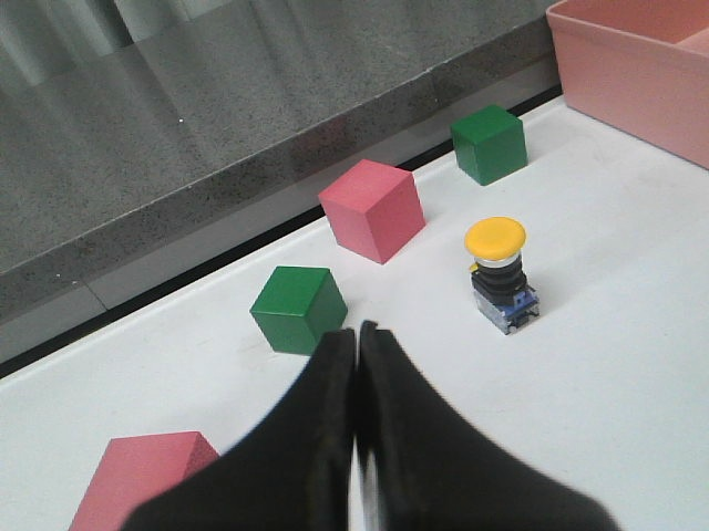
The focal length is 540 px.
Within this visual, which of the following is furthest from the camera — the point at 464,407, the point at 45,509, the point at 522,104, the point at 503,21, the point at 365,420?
the point at 522,104

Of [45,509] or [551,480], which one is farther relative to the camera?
[45,509]

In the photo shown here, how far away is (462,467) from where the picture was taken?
6.7 centimetres

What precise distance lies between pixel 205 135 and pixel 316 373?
0.49 meters

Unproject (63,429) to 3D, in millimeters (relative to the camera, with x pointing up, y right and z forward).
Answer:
(-151, -234, 439)

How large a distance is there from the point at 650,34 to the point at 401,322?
0.41m

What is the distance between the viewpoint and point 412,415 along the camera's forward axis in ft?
0.27

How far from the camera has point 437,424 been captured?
7.9 cm

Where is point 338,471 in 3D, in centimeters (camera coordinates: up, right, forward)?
(-3.2, -0.2, 7.5)

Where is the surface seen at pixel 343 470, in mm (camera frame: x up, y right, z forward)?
(-34, -2, 81)

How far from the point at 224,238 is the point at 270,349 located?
145 millimetres

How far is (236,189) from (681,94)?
0.37 m

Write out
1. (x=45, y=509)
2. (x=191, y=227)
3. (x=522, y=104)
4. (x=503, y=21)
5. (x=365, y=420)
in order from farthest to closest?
(x=522, y=104)
(x=503, y=21)
(x=191, y=227)
(x=45, y=509)
(x=365, y=420)

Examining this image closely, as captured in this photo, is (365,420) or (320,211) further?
(320,211)

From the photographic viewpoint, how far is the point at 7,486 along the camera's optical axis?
412mm

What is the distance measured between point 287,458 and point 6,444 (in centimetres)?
48.8

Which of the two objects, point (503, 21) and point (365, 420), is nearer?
point (365, 420)

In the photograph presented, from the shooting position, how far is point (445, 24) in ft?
1.92

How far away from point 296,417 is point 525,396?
29.6 centimetres

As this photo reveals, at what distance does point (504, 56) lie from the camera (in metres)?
0.53

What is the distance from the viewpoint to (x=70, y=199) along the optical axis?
1.743ft

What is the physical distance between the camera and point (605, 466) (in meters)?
0.30

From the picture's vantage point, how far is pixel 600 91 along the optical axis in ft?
1.66
